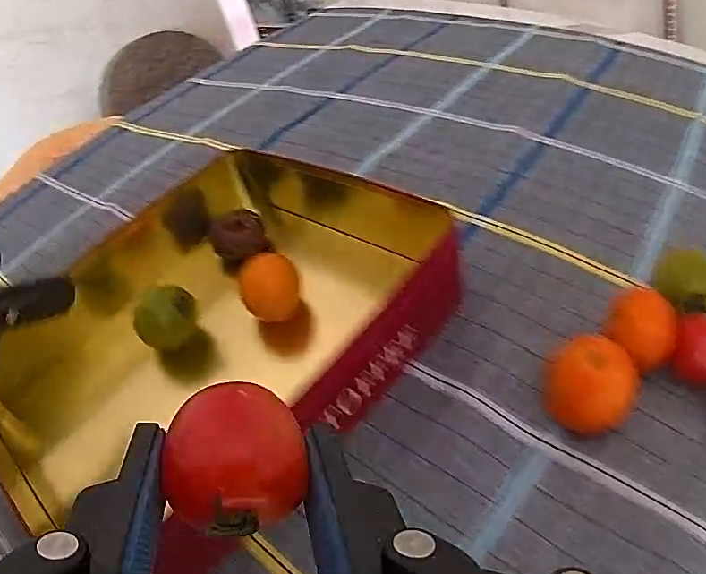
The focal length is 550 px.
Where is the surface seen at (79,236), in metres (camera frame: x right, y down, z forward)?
(-0.221, -0.042, 0.408)

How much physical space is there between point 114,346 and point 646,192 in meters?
0.351

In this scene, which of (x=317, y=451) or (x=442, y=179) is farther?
(x=442, y=179)

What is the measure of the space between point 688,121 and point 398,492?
36.7cm

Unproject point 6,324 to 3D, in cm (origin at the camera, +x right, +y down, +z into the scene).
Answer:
(-12.8, 1.4, 17.6)

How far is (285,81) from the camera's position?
1.788ft

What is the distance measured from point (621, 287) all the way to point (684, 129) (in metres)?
0.194

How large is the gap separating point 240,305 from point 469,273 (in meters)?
0.131

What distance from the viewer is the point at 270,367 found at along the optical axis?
277mm

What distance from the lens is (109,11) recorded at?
1462 mm

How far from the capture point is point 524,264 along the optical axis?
29.5cm

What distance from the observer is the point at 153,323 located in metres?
0.272

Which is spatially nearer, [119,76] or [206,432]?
[206,432]

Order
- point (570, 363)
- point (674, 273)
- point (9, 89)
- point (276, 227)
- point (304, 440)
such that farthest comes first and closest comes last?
point (9, 89) > point (276, 227) > point (674, 273) > point (570, 363) > point (304, 440)

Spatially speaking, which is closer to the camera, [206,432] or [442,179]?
[206,432]

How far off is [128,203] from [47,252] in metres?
0.080

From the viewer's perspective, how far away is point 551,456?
0.214m

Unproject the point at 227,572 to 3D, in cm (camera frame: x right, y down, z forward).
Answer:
(-4.6, 11.7, 19.9)

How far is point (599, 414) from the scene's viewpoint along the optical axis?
0.201m

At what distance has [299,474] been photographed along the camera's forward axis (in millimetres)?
105

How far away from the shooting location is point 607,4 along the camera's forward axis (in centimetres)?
83.5

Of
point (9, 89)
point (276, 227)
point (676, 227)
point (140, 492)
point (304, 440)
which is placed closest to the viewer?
point (140, 492)

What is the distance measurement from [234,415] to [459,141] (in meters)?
0.336
